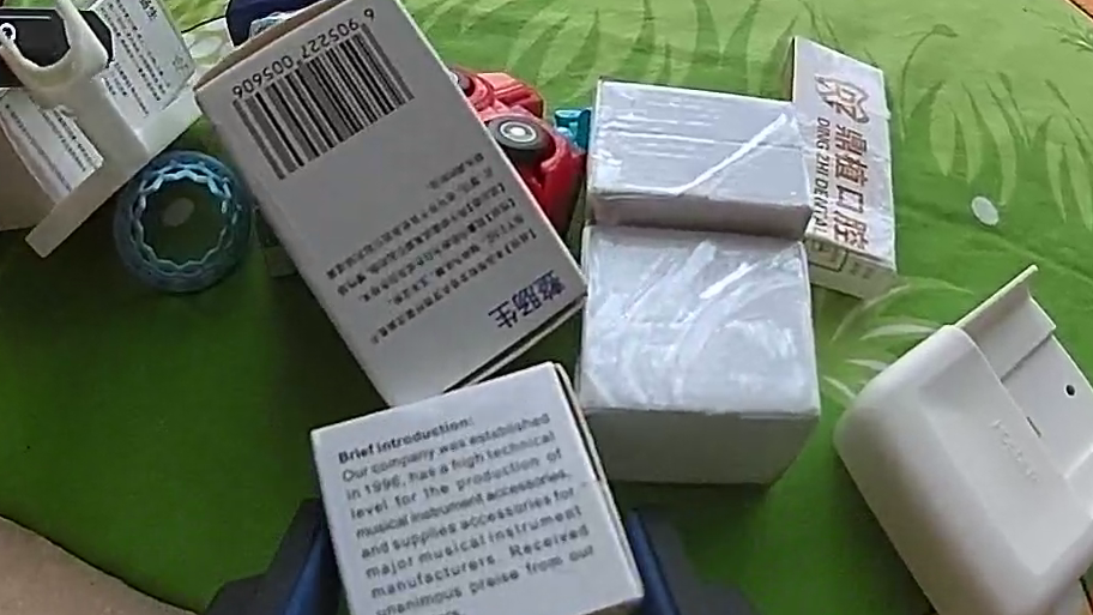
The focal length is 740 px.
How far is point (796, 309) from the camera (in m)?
0.126
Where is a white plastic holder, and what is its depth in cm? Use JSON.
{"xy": [989, 458], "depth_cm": 11.8}
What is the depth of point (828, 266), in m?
0.159
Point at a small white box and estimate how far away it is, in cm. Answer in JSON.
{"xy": [476, 529], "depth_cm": 10.2}
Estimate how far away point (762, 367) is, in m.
0.120
